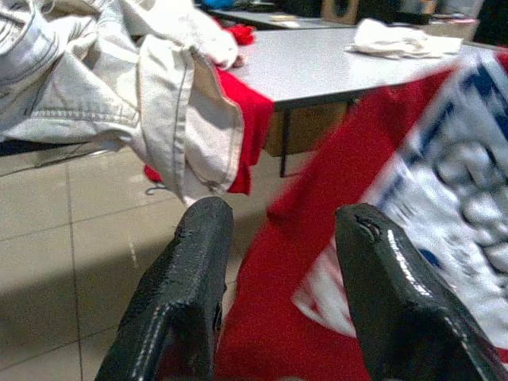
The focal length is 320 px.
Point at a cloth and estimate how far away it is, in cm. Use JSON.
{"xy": [379, 40], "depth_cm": 78.1}
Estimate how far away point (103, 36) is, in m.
0.366
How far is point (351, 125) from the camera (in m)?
0.283
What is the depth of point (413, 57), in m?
0.753
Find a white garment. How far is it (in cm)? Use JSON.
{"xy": [78, 81], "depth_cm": 30.6}
